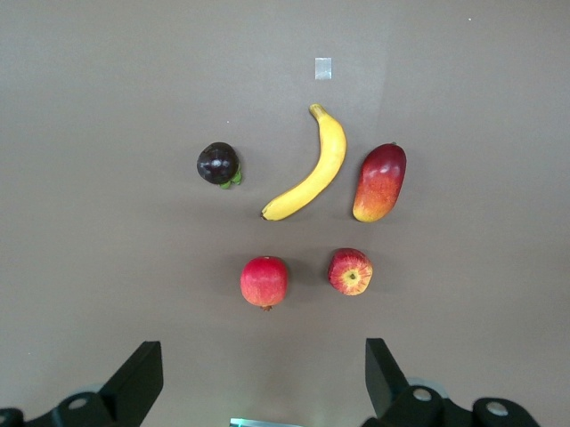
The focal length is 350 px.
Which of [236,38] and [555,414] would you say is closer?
[236,38]

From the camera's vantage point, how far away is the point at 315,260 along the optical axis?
578 millimetres

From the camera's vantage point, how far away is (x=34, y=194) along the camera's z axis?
0.572m

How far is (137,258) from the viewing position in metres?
0.592

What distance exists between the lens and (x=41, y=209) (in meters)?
0.578

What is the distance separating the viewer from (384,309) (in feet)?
1.946

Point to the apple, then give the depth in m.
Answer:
(351, 271), 0.517 m

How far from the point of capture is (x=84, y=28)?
20.00 inches

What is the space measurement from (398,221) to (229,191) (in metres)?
0.277

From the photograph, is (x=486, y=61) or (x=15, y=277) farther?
(x=15, y=277)

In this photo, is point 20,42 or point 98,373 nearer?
point 20,42

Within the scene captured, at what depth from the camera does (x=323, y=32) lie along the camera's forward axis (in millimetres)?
497

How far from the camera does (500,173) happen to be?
0.532 m

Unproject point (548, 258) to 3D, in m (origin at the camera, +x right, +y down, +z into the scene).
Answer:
(0.426, 0.067, 0.560)

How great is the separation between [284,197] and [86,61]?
1.194 ft

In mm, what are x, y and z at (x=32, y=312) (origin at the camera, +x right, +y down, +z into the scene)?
(-467, 175, 626)

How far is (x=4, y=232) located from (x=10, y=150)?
144 mm

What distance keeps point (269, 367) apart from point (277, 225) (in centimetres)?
27.2

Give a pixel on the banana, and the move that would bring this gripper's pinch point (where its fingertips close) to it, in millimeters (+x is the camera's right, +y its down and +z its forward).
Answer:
[329,164], offset (71, -140, 340)
